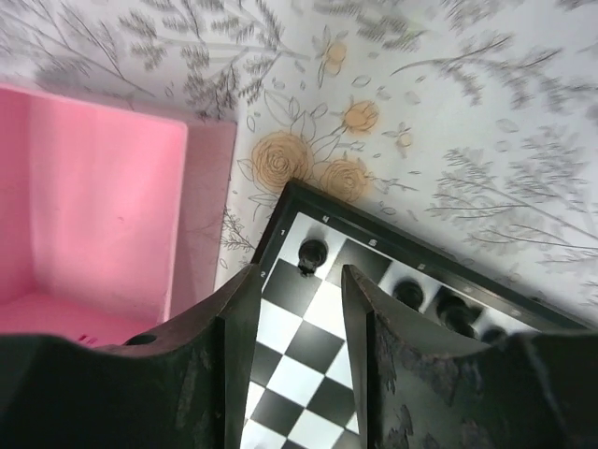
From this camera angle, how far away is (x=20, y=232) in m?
0.259

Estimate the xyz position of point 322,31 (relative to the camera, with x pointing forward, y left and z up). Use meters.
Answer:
(0.207, -0.011, 0.112)

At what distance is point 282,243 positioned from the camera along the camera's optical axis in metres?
0.228

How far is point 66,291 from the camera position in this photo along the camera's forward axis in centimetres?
27.9

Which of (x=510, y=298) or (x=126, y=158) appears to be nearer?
(x=510, y=298)

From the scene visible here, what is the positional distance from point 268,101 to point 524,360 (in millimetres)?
213

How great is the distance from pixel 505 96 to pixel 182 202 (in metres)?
0.183

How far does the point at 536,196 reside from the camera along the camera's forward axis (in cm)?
21.3

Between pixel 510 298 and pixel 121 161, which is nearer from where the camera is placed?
pixel 510 298

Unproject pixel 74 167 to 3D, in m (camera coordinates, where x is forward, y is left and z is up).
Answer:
(0.250, 0.158, 0.042)

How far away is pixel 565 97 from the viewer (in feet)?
0.648

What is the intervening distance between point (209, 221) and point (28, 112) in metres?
0.148

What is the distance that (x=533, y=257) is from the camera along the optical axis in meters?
0.222

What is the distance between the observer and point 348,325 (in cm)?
13.5

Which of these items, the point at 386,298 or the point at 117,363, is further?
the point at 386,298

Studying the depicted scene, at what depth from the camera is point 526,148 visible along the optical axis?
0.207 m

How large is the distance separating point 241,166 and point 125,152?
0.079m

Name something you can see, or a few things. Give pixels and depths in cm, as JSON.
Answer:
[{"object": "board", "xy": [299, 337], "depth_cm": 24.4}]
